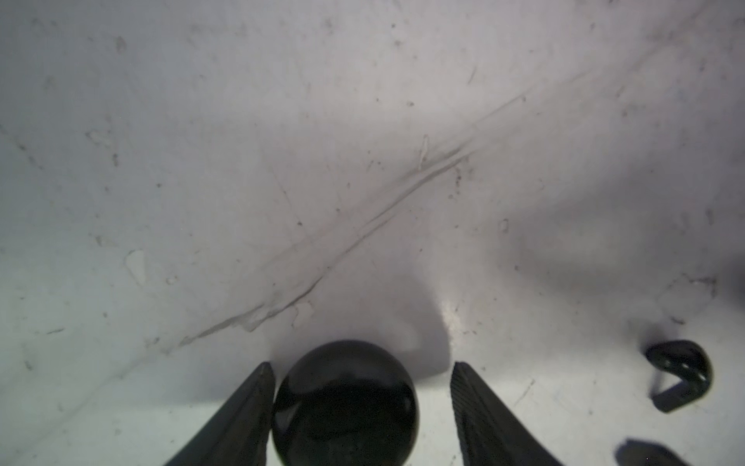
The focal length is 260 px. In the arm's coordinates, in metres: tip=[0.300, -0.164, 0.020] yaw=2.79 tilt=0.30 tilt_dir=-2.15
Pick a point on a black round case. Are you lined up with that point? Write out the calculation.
Black round case: pixel (344, 403)
Spot straight below the gripper: (366, 377)
Gap right in the picture: about -0.007 m
Gap up in the picture: about 0.003 m
Picture right, in the arm's axes = (cos(yaw), sin(yaw)) = (cos(2.79), sin(2.79)) = (-0.939, 0.344)
Picture up, in the arm's axes = (-sin(yaw), cos(yaw)) = (-0.344, -0.939)
Move = gap right * picture right + gap up * picture up = -0.007 * (-0.939, 0.344) + 0.003 * (-0.344, -0.939) = (0.006, -0.005) m
Goal = tip + move = (0.300, -0.164) + (0.006, -0.005) = (0.306, -0.169) m
Distance to move = sqrt(0.006^2 + (-0.005)^2) = 0.008 m
Lined up (within 0.02 m)? 0.008 < 0.02, so yes
